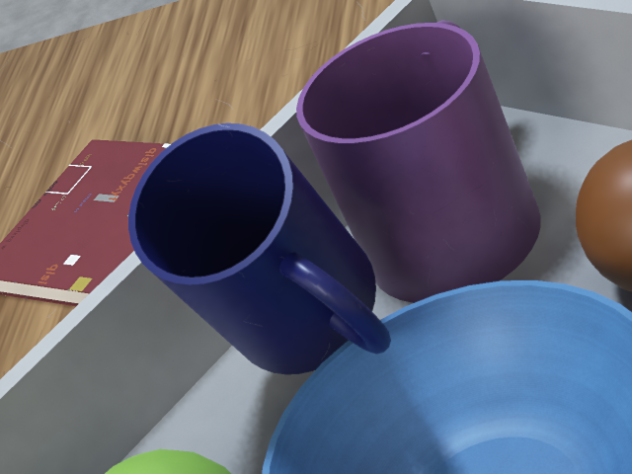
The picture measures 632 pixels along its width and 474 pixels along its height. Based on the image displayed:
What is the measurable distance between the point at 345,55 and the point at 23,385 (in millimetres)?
208

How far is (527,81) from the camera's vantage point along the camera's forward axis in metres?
0.748

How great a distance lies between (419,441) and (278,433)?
6.1 cm

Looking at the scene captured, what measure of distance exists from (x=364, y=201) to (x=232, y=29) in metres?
0.344

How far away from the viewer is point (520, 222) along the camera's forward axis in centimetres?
67.2

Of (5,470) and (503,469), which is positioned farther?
(5,470)

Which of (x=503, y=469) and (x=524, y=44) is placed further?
(x=524, y=44)

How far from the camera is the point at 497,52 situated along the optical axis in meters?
0.748

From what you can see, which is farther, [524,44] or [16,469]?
[524,44]

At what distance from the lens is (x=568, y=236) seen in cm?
67.9

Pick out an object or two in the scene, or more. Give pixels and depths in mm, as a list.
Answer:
- mug [225, 221]: 635 mm

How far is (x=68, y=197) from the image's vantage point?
0.853m

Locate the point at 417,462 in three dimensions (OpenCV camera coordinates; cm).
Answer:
(4.1, 9.1, 60.1)

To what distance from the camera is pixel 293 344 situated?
0.606 meters

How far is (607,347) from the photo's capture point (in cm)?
57.3

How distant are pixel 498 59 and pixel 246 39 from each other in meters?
0.239

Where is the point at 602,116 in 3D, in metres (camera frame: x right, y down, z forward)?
(0.141, -0.059, 0.727)

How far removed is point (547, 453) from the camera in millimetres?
580
